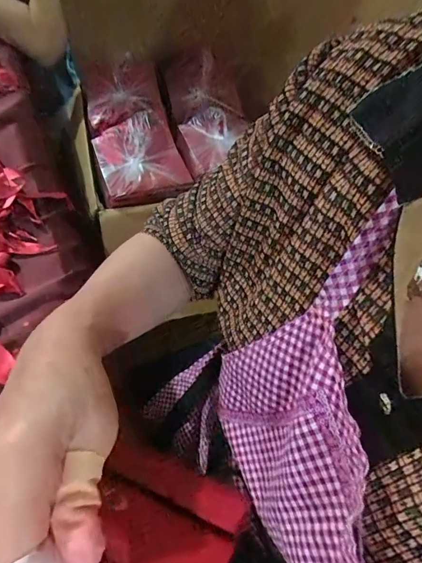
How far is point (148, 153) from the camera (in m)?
0.608
